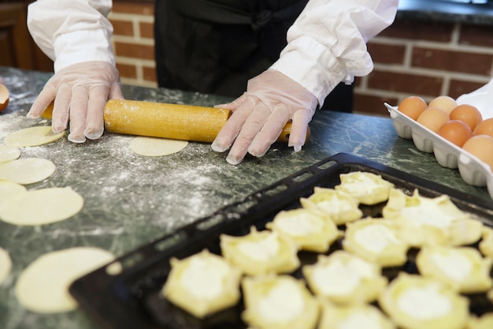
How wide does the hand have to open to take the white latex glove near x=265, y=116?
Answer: 4.4 inches.
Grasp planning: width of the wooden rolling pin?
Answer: 1.9 inches.
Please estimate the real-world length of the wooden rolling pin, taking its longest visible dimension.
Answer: 15.0 inches.
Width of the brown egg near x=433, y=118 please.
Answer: 1.8 inches.
